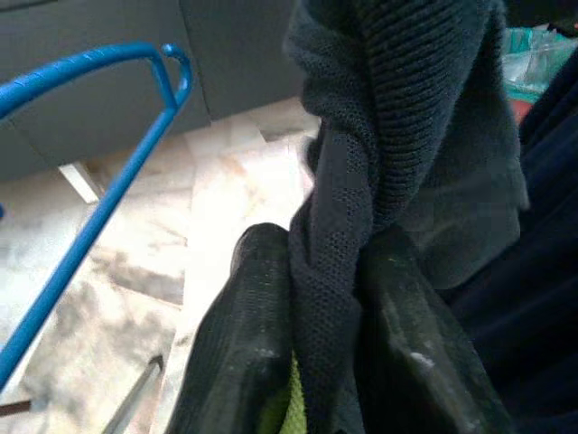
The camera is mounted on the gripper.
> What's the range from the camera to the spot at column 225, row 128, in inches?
around 45.7 in
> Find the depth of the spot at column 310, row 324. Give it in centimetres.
around 6.1 cm
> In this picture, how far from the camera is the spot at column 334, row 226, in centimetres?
around 6.5 cm
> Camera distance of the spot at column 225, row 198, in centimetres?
around 99.8 cm
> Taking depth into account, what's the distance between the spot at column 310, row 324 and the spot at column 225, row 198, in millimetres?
around 958 mm
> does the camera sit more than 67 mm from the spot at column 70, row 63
yes
